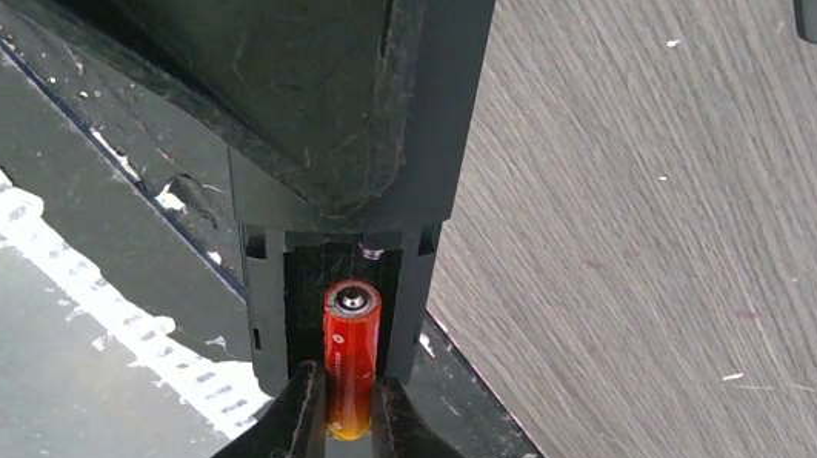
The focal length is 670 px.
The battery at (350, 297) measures 1 cm across.
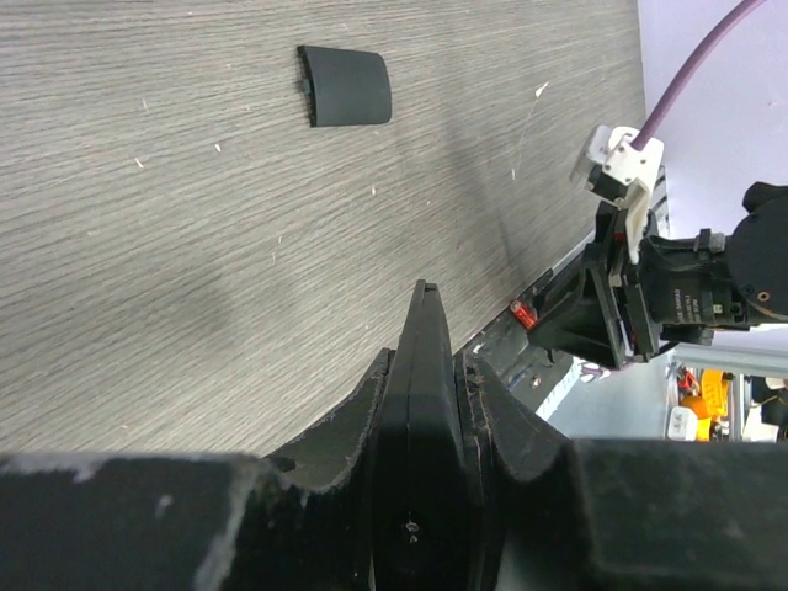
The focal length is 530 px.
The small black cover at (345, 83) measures 4 cm across.
